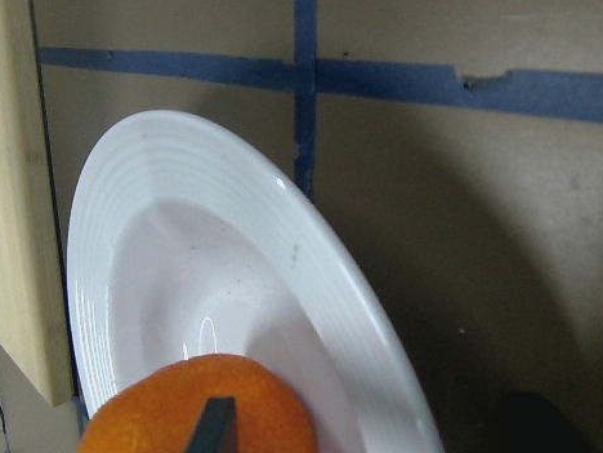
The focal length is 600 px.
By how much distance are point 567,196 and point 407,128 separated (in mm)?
45

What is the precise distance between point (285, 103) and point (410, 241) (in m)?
0.062

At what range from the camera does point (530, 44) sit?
0.127m

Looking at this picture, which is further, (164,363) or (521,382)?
(164,363)

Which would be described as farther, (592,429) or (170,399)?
(170,399)

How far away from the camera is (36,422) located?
52.3cm

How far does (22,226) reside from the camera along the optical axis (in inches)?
15.37

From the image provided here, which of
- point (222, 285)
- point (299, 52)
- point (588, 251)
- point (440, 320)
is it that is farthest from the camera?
point (222, 285)

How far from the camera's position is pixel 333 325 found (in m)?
0.143

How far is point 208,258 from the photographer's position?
0.222 metres

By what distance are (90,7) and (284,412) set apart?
208 mm

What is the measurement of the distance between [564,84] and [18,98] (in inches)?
12.78

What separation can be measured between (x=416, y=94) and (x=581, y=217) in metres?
0.051

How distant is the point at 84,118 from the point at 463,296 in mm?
238

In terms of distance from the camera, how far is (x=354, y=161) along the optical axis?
0.172 m

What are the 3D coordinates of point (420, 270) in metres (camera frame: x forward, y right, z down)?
(0.161, 0.032, 0.012)

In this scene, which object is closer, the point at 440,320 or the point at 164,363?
the point at 440,320

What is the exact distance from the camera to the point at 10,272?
1.421 ft

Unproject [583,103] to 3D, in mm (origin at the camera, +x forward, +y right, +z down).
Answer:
(121, 58, -25)

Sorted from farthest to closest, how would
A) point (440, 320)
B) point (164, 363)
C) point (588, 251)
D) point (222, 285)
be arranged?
point (164, 363)
point (222, 285)
point (440, 320)
point (588, 251)

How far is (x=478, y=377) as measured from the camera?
15.4 cm

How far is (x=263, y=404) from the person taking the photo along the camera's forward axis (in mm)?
191

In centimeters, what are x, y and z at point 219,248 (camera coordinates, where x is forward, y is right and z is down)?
(21.0, -2.8, 0.8)
